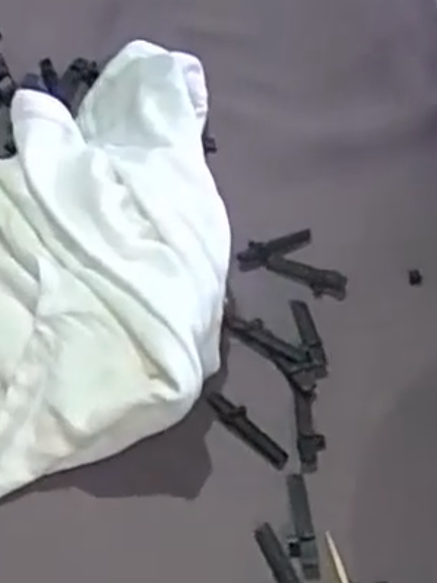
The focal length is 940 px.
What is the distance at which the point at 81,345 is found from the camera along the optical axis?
0.331 metres

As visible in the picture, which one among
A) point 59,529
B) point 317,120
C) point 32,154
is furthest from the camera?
point 317,120

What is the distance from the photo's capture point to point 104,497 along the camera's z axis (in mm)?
338

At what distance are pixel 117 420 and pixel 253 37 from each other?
0.249 meters

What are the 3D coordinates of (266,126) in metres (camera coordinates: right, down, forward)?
(0.023, -0.079, 0.450)

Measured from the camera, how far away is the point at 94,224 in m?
0.346

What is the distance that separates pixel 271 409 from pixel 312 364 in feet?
0.080

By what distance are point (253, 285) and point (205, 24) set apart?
6.87 inches

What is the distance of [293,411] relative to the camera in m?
0.348

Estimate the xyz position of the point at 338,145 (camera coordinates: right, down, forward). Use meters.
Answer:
(0.057, -0.069, 0.442)

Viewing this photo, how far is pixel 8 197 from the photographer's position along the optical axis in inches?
14.34

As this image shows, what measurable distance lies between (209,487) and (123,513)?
0.032 m

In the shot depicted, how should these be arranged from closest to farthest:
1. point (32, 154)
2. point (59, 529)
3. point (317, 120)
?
point (59, 529), point (32, 154), point (317, 120)

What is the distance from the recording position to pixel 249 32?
491 millimetres

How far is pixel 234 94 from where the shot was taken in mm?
463

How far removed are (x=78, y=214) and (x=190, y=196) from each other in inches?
1.70

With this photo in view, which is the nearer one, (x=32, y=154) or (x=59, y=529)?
(x=59, y=529)

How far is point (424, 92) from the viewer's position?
17.38 inches

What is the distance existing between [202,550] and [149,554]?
0.018 metres

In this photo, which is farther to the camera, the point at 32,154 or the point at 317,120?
the point at 317,120

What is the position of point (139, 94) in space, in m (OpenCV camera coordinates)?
(-0.034, -0.084, 0.407)

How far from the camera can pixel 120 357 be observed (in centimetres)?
32.8

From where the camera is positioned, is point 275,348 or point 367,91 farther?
point 367,91
